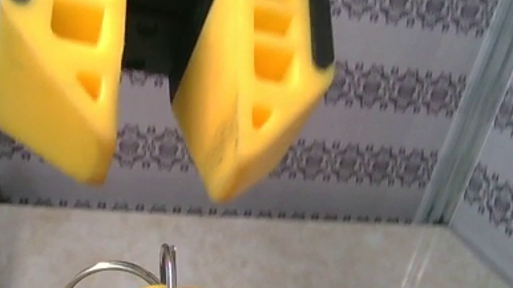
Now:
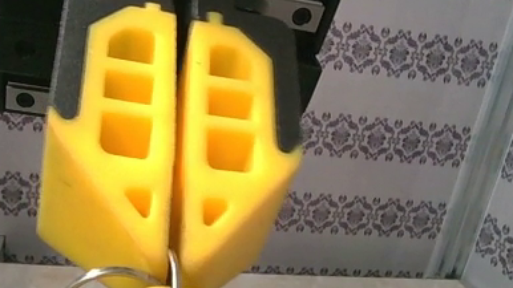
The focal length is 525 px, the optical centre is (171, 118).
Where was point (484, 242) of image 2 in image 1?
[473, 190]
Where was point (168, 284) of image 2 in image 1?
moved
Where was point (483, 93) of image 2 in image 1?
[480, 42]
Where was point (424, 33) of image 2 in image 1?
out of view
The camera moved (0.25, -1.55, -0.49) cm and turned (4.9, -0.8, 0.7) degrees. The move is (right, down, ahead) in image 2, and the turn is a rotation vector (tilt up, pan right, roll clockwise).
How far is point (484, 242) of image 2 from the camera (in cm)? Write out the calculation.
Match in image 1: (473, 190)
Lens distortion: small
With the camera's turn undone = (473, 190) rotated by (-4.9, 0.8, -0.7) degrees = (489, 233)
Disparity in y = 233 - 242 = -9 px, too small to triangulate
Depth ≈ 83.5 cm
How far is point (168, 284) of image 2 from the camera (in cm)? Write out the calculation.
Match in image 1: it moved, so can't triangulate
Depth ≈ 9.2 cm
